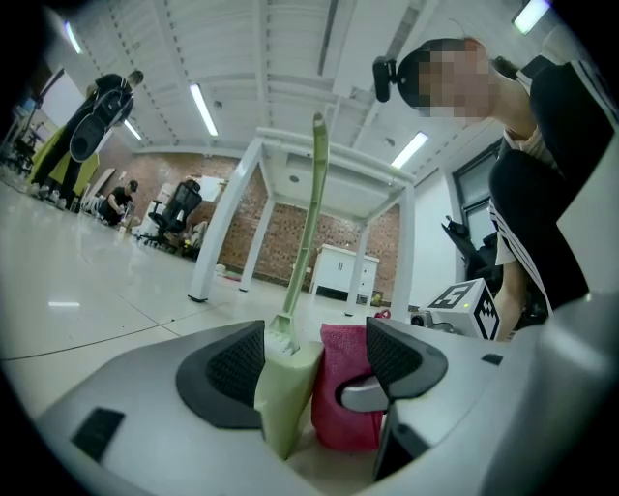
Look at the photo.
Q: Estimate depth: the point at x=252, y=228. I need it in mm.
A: Approximately 2652 millimeters.
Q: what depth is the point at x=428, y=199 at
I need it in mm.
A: Approximately 2451 millimeters.
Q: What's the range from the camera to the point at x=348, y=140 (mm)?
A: Approximately 2495 millimeters.
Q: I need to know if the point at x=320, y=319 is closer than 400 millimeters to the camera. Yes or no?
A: No.
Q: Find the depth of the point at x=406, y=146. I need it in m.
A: Approximately 1.865 meters.
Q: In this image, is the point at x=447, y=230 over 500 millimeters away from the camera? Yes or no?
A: Yes.
